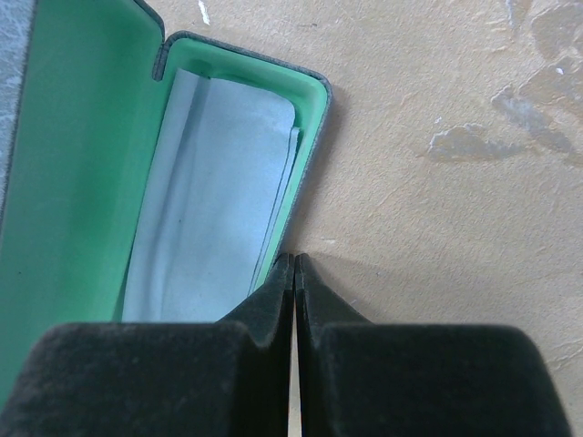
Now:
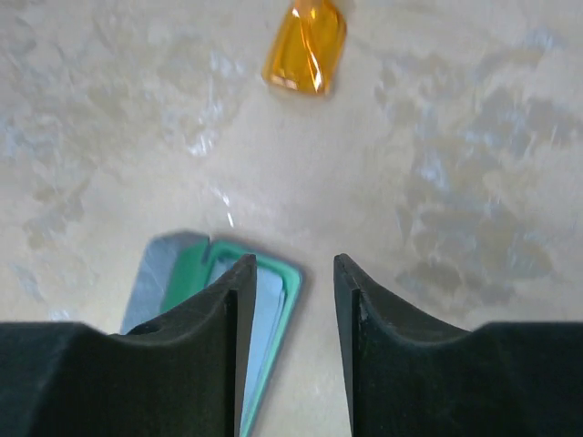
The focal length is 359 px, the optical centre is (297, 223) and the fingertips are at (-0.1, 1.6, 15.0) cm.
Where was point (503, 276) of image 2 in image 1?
out of view
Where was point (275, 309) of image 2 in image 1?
[283, 157]
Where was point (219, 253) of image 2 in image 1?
[188, 61]
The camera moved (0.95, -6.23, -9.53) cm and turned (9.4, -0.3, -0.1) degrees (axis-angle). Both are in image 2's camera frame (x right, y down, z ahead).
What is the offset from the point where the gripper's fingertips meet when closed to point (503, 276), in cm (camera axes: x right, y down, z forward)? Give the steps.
Match in image 1: out of view, so can't triangulate
Depth ≈ 21.9 cm
Right of the camera = (x - centre x) * depth / focal length = (503 - 297) * 21.9 / 359 = 12.6 cm
Down from the camera = (y - centre y) * depth / focal length = (276 - 223) * 21.9 / 359 = 3.2 cm
From the fingertips = (right, down, depth) - fingertips = (12.6, 3.2, 21.9) - (-0.1, 1.6, 15.0) = (12.7, 1.6, 6.9) cm
Between the fingers? no
